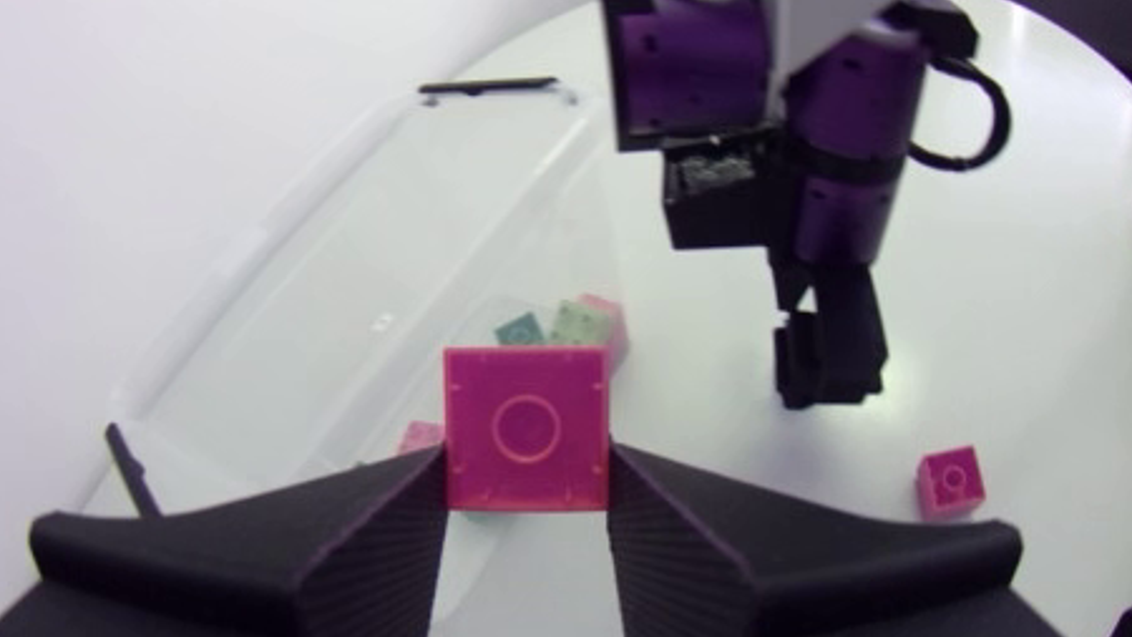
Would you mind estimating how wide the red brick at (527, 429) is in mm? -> 30mm
